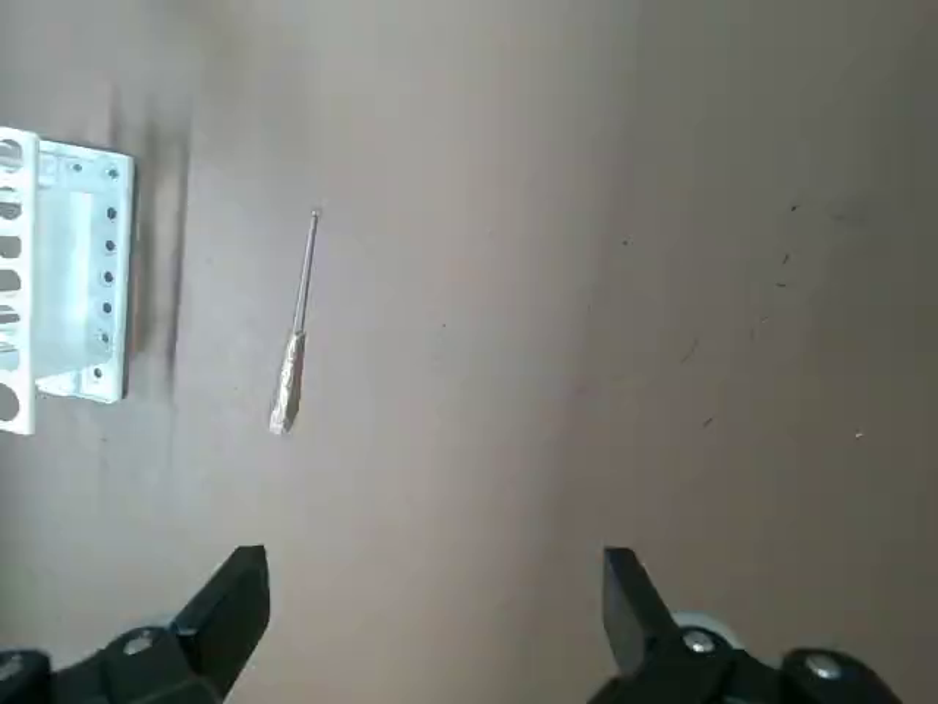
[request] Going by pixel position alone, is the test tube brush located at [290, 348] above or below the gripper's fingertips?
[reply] Above.
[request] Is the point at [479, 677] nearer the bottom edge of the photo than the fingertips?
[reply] Yes.
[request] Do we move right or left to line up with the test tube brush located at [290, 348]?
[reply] Left.
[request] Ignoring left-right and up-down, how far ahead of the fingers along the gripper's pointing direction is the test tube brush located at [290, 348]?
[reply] 33.7 cm.
